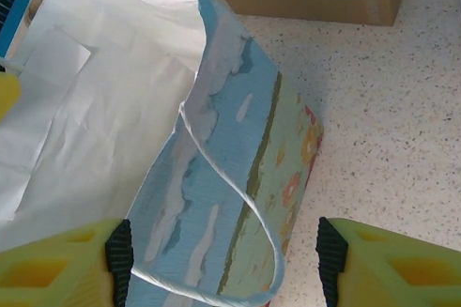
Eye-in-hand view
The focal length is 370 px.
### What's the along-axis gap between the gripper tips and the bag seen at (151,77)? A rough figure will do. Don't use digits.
twenty-four centimetres

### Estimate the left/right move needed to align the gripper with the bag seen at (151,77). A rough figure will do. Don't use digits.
six centimetres to the left

